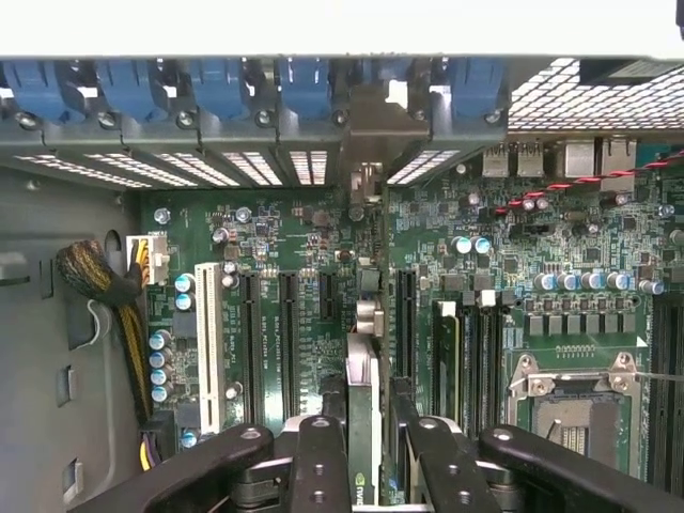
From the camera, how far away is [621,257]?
0.749 ft

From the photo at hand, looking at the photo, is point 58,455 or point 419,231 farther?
point 419,231

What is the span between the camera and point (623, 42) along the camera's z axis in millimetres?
72

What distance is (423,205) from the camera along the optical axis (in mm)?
222

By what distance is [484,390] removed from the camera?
0.226m

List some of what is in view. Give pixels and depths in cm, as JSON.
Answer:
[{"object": "CPU socket", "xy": [577, 397], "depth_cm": 22.9}, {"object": "gpu", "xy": [364, 368], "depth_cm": 14.5}]

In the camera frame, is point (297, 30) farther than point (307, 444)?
No

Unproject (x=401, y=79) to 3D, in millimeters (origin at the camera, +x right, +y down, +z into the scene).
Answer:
(15, -47, 108)

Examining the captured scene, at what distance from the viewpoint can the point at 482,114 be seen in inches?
4.22

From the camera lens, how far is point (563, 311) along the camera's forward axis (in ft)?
0.749

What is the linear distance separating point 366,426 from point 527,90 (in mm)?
117

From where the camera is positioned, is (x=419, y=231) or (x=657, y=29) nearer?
(x=657, y=29)

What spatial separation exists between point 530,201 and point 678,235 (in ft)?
0.303

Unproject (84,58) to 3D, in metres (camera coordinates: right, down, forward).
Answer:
(-0.043, -0.034, 0.070)

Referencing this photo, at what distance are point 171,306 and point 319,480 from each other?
0.164 meters

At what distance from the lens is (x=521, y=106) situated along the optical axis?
0.147m

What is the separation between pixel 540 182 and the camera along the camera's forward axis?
21.9 centimetres

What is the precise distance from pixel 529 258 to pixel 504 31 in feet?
0.576
